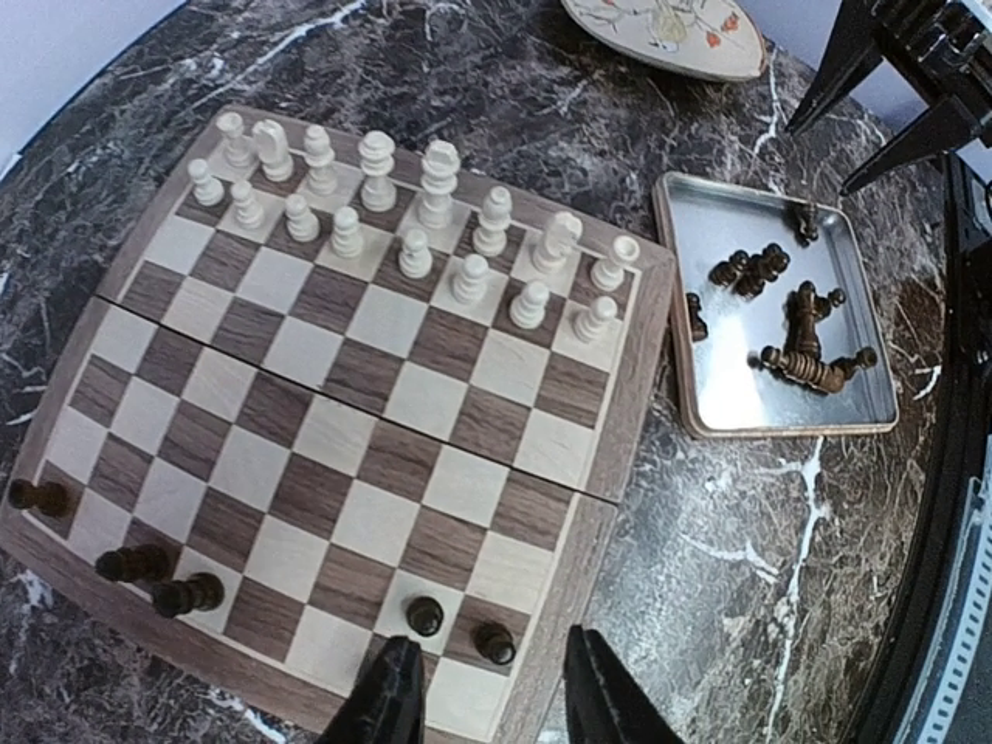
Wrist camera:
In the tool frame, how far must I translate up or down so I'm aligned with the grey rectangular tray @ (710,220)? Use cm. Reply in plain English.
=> The up/down move of the end effector in its own frame that lines it up with the grey rectangular tray @ (710,220) is 4.9 cm up.
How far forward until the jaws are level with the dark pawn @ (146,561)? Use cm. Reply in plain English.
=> Looking down the gripper's axis, the fingertips are behind the dark pawn @ (146,561) by 7.4 cm.
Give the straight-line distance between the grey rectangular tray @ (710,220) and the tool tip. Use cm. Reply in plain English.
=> The grey rectangular tray @ (710,220) lies roughly 31.1 cm from the fingertips.
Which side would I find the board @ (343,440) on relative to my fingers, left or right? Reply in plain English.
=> For alignment with the board @ (343,440), the direction of travel is left.
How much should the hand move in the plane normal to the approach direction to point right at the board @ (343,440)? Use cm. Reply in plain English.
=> The sideways and vertical offset from the gripper's axis to the board @ (343,440) is 6.4 cm to the left and 3.1 cm down.
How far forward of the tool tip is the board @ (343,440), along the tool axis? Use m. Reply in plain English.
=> Projected onto the approach axis, the distance from the fingertips to the board @ (343,440) comes to 0.131 m.
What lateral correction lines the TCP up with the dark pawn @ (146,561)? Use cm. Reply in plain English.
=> The TCP must translate sideways to align with the dark pawn @ (146,561), by 14.5 cm to the left.
